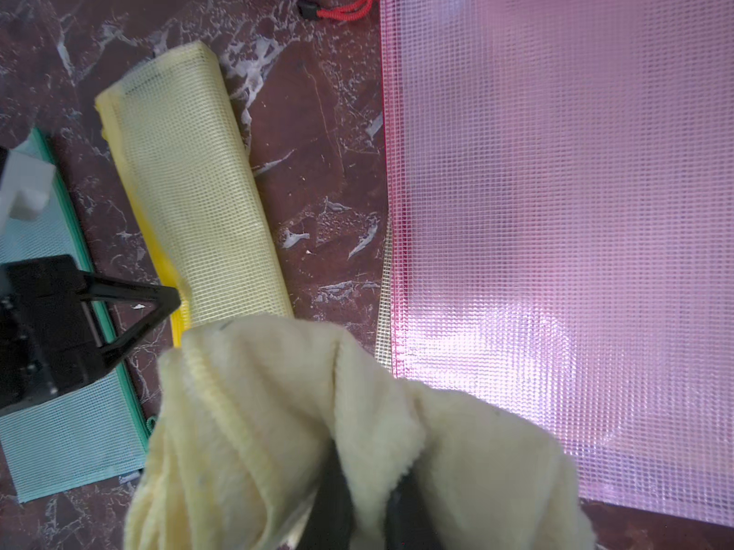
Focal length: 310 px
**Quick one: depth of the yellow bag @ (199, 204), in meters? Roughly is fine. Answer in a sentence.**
That's 0.27 meters.

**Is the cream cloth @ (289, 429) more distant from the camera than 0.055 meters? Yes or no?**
Yes

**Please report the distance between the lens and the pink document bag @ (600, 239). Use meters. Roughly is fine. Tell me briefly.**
Somewhere near 0.20 meters.

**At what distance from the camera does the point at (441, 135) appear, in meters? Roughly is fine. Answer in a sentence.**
The point at (441, 135) sits about 0.22 meters away.

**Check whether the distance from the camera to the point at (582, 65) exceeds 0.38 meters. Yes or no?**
No

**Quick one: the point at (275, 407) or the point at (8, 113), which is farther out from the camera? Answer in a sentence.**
That would be the point at (8, 113).

